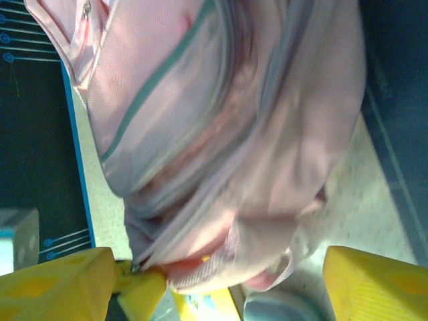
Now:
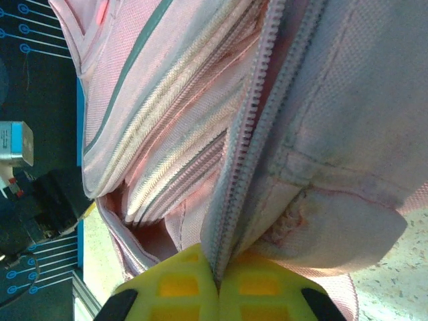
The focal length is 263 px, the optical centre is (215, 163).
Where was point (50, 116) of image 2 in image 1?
[44, 120]
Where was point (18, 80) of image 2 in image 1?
[8, 89]
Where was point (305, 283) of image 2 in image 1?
on the gripper
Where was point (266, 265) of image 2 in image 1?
on the gripper
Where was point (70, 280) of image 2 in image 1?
hidden
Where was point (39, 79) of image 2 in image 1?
[27, 86]
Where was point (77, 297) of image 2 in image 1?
hidden
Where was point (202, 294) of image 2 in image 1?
on the gripper
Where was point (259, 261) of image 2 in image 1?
on the gripper
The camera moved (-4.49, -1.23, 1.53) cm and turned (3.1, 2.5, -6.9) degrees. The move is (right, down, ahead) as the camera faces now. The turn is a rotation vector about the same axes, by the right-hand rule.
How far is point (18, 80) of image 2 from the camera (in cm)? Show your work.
Match in image 1: (8, 89)
Lens distortion: small
Corrected for the turn = (8, 89) rotated by (-3.1, -2.5, 6.9) degrees = (2, 76)
Parallax in x = 2 - 18 = -16 px
Pixels from centre = 2 - 215 = -213 px
Depth = (focal length * move right - pixels from centre * move ahead) / parallax = (263 * (-4.49) - (-213) * 1.53) / (-16) = (-1180.87 - (-325.89)) / (-16) = -854.98 / (-16) = 53.4 cm
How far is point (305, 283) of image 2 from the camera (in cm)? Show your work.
Match in image 1: it moves with the camera, so can't triangulate
Depth ≈ 6.5 cm
